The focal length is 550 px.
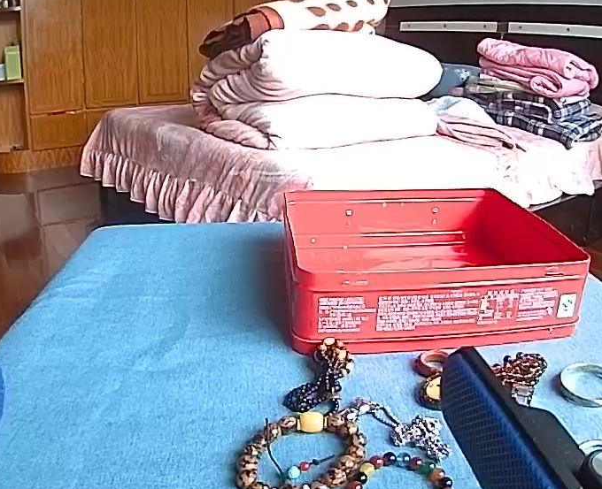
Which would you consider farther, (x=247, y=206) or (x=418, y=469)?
(x=247, y=206)

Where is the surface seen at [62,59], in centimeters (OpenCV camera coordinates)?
(-150.8, -117.8, 309.9)

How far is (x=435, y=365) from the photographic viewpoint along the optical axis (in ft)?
1.264

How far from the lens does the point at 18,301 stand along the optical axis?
1582 mm

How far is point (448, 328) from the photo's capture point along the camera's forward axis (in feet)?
1.327

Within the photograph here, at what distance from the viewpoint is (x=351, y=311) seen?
15.47 inches

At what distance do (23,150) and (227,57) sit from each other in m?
2.295

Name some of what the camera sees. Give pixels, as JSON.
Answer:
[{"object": "brown bead bracelet", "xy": [297, 462]}, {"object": "dark bead string", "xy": [324, 374]}, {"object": "open red tin box", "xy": [434, 271]}]

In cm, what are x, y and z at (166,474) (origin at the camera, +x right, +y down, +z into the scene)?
(-7.0, 12.9, 27.6)

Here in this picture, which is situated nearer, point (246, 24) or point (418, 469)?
point (418, 469)

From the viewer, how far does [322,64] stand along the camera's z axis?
4.481ft

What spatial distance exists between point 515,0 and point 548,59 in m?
1.159

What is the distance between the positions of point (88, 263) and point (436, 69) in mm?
1379

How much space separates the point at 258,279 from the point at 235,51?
3.529ft

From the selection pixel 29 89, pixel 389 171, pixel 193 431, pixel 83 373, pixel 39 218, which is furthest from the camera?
pixel 29 89

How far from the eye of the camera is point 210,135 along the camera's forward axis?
5.178ft

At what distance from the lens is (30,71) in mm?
3009

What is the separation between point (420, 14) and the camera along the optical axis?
3.198 metres
